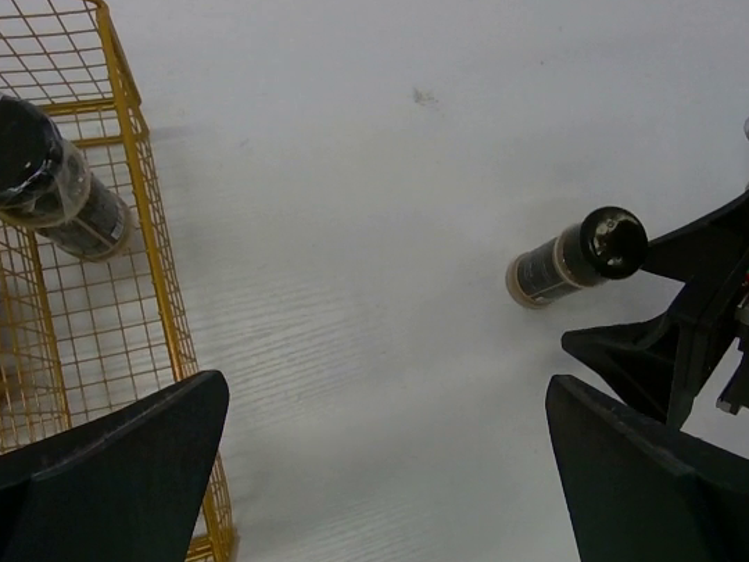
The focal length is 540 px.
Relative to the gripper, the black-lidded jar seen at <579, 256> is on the right.
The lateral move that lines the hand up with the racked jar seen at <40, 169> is 13 centimeters left.
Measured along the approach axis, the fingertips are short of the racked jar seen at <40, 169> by 8 centimeters.
